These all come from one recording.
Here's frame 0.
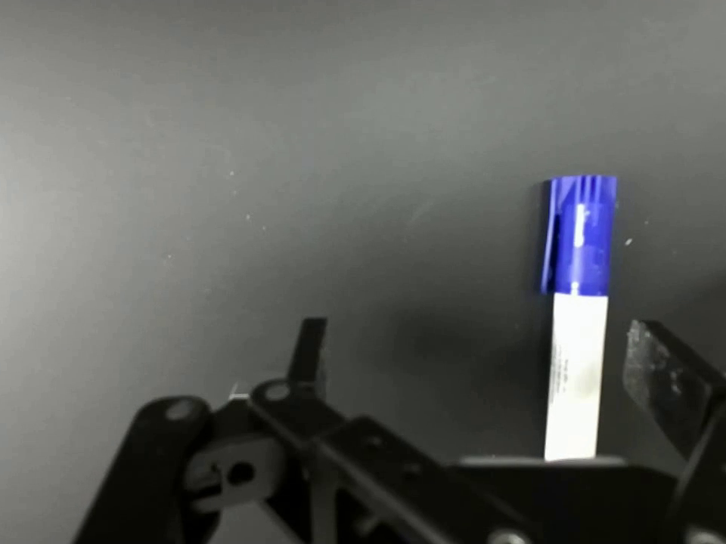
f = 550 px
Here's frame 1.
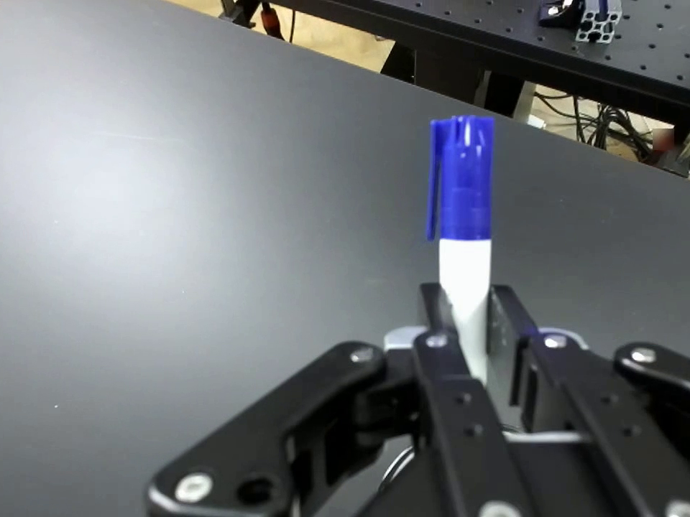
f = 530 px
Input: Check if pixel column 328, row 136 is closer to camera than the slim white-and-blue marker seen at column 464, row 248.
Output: no
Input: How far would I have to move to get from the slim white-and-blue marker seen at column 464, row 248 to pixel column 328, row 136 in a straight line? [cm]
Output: 29.4
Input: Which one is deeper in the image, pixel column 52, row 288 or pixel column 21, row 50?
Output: pixel column 21, row 50
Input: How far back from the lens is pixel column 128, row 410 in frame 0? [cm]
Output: 18.6
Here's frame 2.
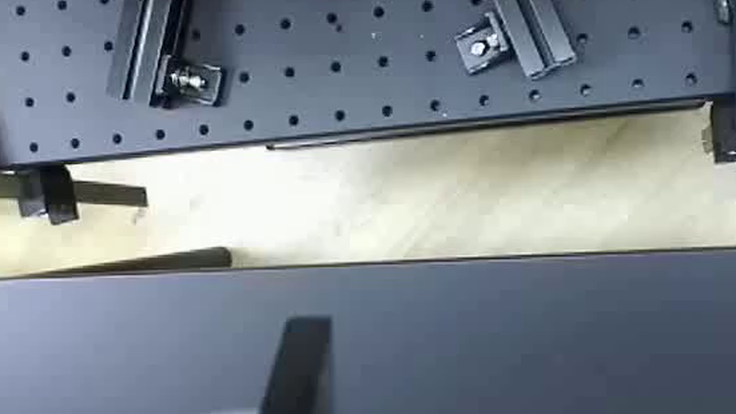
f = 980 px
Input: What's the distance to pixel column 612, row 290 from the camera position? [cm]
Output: 57.8
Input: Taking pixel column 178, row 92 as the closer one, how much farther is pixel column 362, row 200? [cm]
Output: 68.3
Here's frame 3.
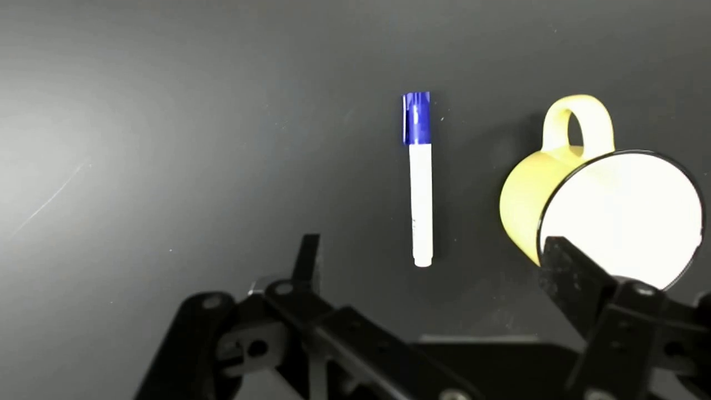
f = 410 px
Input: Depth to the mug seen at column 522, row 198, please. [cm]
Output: 27.6
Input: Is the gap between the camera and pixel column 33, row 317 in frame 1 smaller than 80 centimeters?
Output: yes
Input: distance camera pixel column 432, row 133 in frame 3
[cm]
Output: 30.9
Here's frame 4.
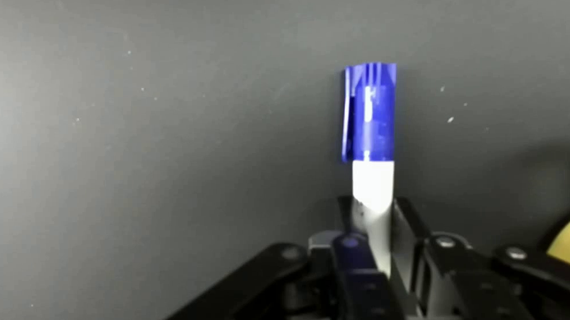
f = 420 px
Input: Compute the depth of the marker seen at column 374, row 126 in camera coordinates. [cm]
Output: 15.6
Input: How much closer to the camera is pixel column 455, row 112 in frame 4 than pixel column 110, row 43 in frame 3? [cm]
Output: 12.3
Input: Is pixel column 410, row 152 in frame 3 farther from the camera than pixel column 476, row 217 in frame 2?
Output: no
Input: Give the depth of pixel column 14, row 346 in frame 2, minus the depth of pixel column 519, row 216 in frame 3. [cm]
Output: 39.8
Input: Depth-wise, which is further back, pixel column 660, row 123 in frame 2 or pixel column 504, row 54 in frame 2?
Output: pixel column 660, row 123 in frame 2
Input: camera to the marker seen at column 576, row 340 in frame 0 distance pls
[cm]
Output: 17.2
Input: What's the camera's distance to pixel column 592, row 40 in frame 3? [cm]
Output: 29.4
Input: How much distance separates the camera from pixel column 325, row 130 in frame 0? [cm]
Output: 17.8
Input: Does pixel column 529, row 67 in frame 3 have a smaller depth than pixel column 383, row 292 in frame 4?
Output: no
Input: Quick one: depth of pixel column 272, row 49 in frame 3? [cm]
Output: 29.6
